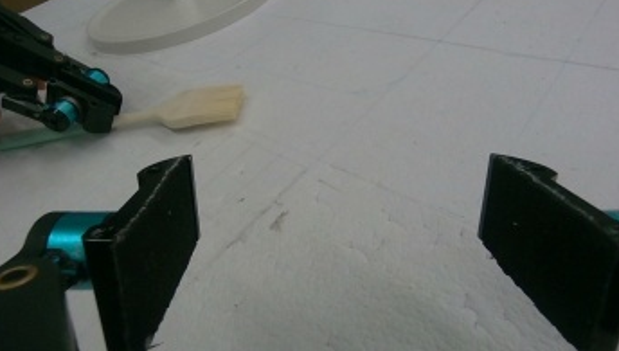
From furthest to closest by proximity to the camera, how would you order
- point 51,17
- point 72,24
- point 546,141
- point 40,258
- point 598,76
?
point 51,17 > point 72,24 > point 598,76 > point 546,141 > point 40,258

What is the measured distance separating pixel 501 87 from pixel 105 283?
0.665 ft

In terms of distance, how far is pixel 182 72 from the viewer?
0.295m

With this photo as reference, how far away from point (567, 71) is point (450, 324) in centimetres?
15.4

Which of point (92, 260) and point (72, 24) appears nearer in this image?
point (92, 260)

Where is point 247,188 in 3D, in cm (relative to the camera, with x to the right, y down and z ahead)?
(-3.0, 0.6, 18.8)

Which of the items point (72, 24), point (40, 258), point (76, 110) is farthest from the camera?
point (72, 24)

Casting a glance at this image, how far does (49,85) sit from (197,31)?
0.460ft

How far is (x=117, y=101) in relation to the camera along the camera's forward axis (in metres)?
0.247

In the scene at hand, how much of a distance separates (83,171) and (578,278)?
240mm

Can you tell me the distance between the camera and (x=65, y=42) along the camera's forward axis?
0.408 m

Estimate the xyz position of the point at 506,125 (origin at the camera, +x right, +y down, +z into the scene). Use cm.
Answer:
(9.2, -2.4, 18.3)

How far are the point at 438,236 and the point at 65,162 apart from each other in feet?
0.726

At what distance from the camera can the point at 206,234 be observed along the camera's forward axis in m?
0.173

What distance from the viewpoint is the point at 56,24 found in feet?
1.542

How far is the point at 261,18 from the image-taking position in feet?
1.110

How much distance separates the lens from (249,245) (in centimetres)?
16.3

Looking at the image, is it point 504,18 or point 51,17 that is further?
point 51,17

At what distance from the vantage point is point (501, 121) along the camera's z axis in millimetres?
185

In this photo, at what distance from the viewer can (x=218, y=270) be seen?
15.8 cm

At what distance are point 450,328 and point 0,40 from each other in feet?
0.955

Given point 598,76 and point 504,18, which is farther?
point 504,18

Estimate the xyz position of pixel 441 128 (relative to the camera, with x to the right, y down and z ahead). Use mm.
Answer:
(64, -23, 190)
